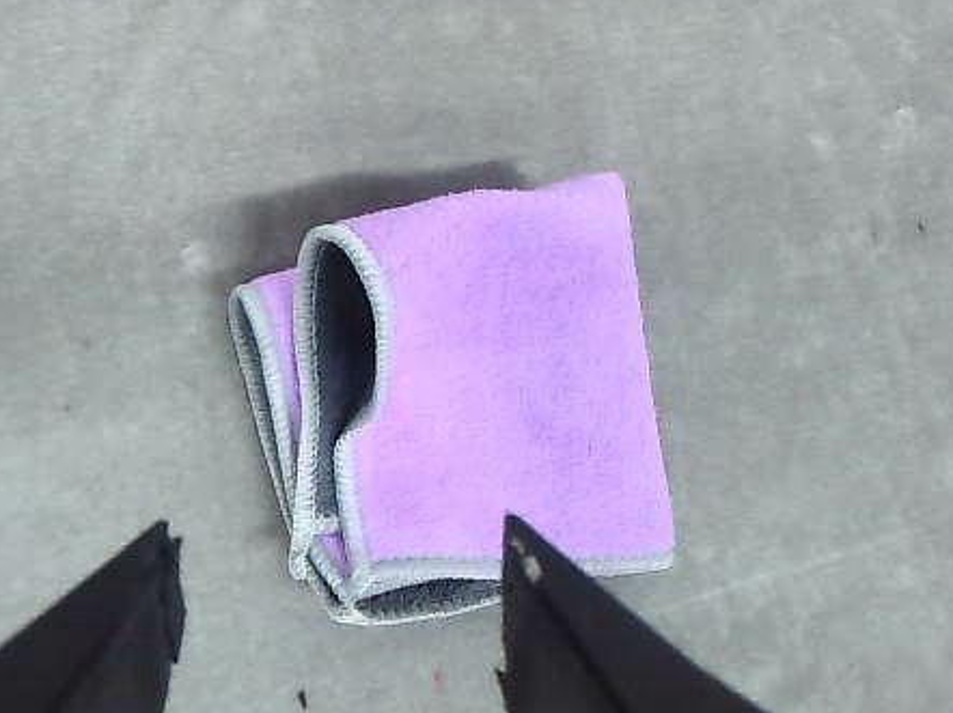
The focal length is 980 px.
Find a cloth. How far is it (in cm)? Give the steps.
Location: (447, 373)
Endpoints: (416, 204), (497, 585)
Span in the image = sqrt((497 - 416)^2 + (585 - 204)^2) = 390 px
Physical span: about 12.2 cm
Depth = focal length * physical span / span in the image = 980 * 12.2 / 390 = 30.7 cm
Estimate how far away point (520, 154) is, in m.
0.354
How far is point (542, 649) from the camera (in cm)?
10.3
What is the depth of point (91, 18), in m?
0.319
